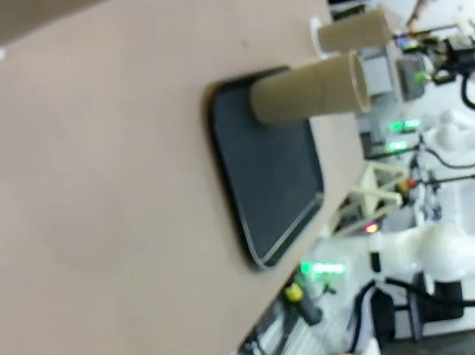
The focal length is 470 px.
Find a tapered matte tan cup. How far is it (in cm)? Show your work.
Position in the image: (325, 87)
Endpoints: (302, 68), (314, 116)
Span in pixels = sqrt((314 - 302)**2 + (116 - 68)**2) = 49 px
Physical span ~ 6.8 cm
Distance = focal length * physical span / span in pixels = 470 * 6.8 / 49 = 65.2 cm
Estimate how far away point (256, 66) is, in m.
0.71
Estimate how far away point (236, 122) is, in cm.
62.9
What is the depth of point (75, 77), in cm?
37.1
